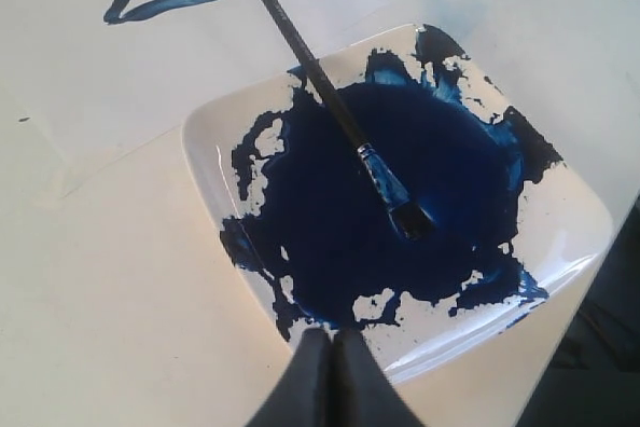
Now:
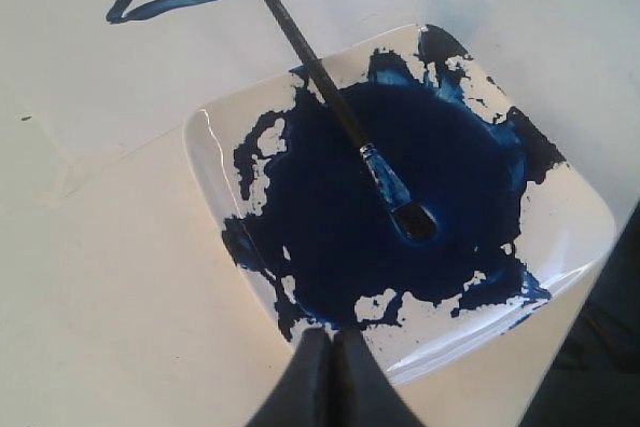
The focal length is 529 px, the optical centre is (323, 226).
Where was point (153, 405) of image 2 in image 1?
[152, 406]
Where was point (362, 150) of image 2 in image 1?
[360, 150]
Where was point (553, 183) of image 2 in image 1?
[550, 183]
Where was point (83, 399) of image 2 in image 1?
[82, 400]
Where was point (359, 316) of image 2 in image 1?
[357, 316]
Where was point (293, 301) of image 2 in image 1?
[291, 301]
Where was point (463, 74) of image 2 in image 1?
[461, 74]
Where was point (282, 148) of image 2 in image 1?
[280, 148]
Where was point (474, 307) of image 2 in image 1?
[472, 307]
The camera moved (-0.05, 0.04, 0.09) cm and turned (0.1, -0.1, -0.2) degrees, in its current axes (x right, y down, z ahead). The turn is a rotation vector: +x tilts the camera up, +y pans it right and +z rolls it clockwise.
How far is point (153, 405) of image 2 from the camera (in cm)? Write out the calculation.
Same point in image 1: (152, 406)
Lens distortion: small
With the camera's turn undone = (152, 406) rotated by (-0.1, 0.1, 0.2) degrees = (152, 406)
Shift in x = 152 - 153 = -1 px, too small to triangulate
Depth by eye ~ 30.0 cm
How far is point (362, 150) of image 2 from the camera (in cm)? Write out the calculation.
Same point in image 1: (360, 150)
Lens distortion: small
With the camera's turn undone = (360, 150) rotated by (-0.1, 0.1, 0.2) degrees = (361, 151)
Shift in x = 361 - 362 = -1 px, too small to triangulate
Depth by eye ~ 37.1 cm
